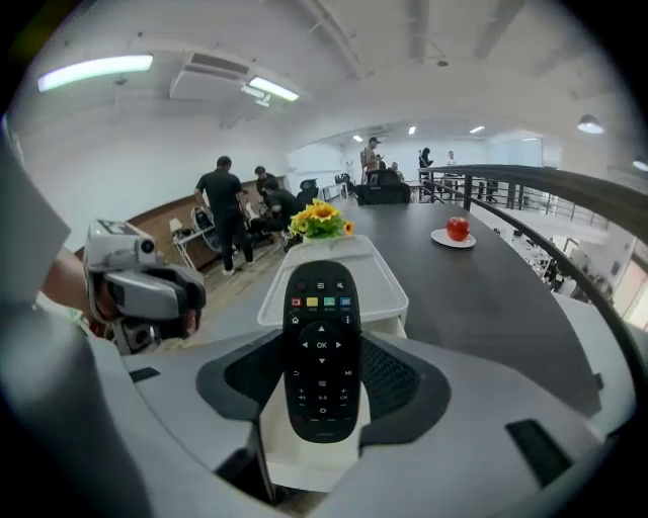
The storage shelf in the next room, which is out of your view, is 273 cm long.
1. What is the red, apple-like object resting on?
a white plate
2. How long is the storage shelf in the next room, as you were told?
The storage shelf in the next room is 273 cm long.
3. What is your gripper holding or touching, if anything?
a black remote control
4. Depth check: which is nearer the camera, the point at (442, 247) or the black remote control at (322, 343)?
The black remote control at (322, 343)
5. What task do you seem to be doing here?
I seem to be picking up or moving an object with my gripper at a table.
